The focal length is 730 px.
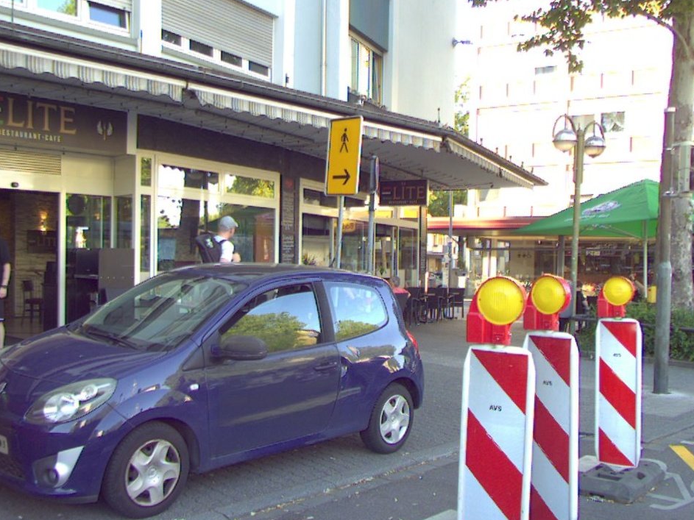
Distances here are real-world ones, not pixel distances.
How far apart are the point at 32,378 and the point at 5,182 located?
6.65 m

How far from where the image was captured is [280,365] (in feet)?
16.5

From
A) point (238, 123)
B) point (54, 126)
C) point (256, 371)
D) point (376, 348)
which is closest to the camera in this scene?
point (256, 371)

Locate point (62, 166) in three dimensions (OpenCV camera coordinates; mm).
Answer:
(-4259, -1349, 10594)

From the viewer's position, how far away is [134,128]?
1069 cm

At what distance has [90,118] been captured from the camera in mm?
10140

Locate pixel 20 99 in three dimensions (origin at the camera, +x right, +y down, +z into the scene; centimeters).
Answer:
(-436, -207, 941)

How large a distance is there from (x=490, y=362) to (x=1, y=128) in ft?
24.6

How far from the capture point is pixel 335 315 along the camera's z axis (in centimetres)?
596

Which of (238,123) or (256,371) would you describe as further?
(238,123)

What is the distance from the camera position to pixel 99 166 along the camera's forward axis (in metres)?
11.0

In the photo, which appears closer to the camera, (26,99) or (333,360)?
(333,360)

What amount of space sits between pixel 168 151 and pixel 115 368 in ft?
24.6

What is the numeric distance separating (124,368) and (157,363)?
0.71 feet

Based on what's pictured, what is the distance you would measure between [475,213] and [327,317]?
95.1 feet

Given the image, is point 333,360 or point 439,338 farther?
point 439,338

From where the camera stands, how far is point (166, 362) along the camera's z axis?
437 centimetres

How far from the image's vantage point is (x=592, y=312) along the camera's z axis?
13869 mm

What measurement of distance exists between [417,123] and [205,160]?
350 cm

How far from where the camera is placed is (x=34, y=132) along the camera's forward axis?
952cm

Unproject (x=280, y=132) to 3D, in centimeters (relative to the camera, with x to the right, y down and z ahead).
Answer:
(-115, -209, 1234)

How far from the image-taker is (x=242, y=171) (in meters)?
12.8

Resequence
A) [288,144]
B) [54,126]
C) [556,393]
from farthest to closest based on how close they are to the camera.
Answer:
[288,144] > [54,126] > [556,393]
